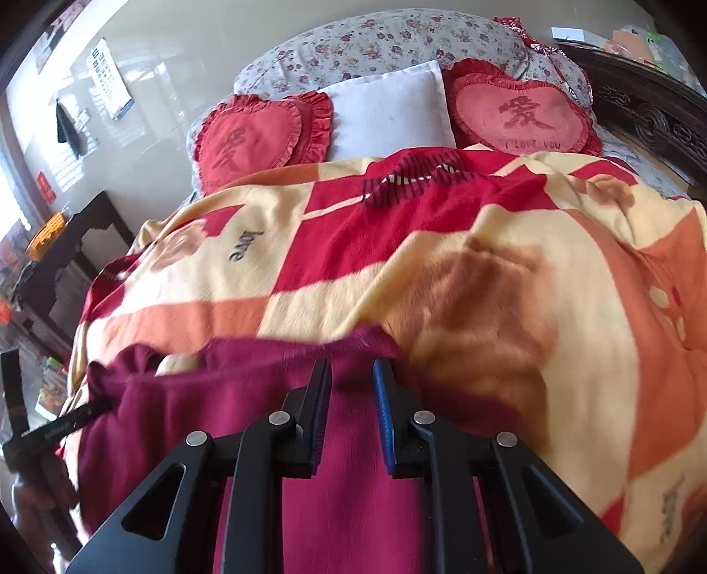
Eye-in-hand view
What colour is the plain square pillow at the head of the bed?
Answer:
White
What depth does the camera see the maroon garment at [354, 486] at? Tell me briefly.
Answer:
That's 9.7 centimetres.
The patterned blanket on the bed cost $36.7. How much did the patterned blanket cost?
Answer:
The patterned blanket cost $36.7.
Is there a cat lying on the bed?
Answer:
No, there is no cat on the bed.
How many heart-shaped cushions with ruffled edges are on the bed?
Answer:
There are two heart-shaped cushions on the bed.
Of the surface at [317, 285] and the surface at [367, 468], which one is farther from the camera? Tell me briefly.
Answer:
I think the surface at [317, 285].
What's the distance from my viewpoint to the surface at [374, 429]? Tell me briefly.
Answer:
The surface at [374, 429] sits about 11.3 centimetres away.
